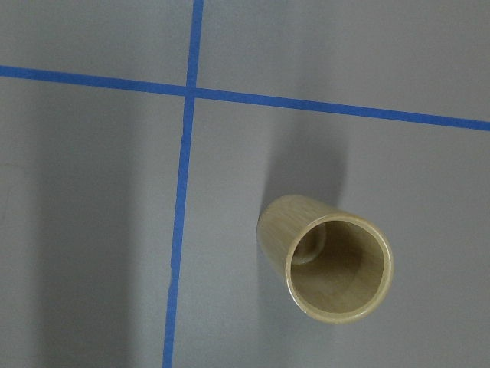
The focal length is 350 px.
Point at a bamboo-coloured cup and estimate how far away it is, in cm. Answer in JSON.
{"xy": [332, 257], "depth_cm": 35.8}
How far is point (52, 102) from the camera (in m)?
0.344
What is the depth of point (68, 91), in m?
0.345
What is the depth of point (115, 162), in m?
0.355
